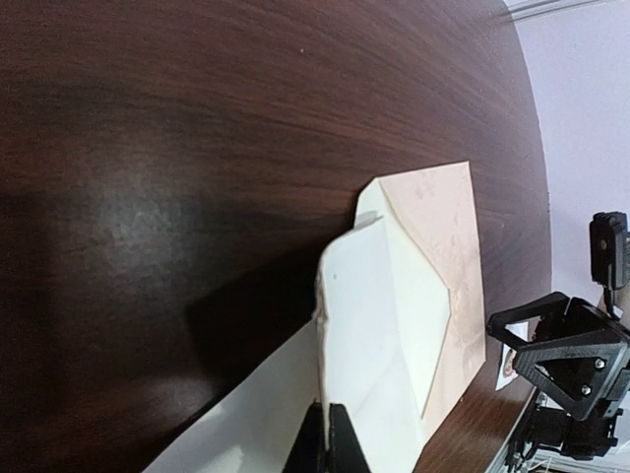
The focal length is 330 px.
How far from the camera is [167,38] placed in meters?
0.079

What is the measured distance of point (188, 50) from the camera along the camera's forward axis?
8.4 cm

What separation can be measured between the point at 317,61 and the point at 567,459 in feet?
2.922

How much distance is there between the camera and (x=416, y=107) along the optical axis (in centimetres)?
17.2

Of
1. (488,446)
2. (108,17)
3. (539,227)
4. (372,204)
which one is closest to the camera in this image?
(108,17)

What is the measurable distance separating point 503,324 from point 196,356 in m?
0.235

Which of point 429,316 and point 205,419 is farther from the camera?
point 429,316

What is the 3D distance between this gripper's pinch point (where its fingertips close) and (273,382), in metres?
0.023

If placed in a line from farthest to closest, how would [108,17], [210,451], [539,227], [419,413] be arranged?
[539,227] > [419,413] > [210,451] > [108,17]

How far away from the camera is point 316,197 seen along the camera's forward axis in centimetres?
12.0

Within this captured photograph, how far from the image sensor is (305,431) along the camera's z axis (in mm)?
75

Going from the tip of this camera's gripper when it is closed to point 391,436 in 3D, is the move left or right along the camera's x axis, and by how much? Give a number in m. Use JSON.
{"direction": "right", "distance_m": 0.032}

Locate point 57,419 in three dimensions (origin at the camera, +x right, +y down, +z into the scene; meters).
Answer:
(-0.068, 0.044, 0.058)

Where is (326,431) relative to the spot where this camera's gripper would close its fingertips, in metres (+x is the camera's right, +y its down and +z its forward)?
(-0.001, -0.006, -0.017)

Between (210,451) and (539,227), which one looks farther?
(539,227)

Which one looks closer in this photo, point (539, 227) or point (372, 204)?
point (372, 204)

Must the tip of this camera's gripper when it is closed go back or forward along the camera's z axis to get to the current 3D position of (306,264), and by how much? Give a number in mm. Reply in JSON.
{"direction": "forward", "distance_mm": 23}

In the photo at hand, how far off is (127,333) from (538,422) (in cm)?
54.9

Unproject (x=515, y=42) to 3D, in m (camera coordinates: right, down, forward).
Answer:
(0.337, -0.359, 0.443)

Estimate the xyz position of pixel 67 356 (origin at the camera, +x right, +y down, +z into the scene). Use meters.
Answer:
(-0.063, 0.027, 0.062)

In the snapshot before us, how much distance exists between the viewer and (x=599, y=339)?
15.8 centimetres

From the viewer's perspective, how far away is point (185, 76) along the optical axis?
0.276 feet

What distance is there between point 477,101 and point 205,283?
0.269 m

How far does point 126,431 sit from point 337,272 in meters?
0.087

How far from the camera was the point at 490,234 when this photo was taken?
0.251 m

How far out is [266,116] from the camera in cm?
10.5

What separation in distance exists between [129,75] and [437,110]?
0.579 feet
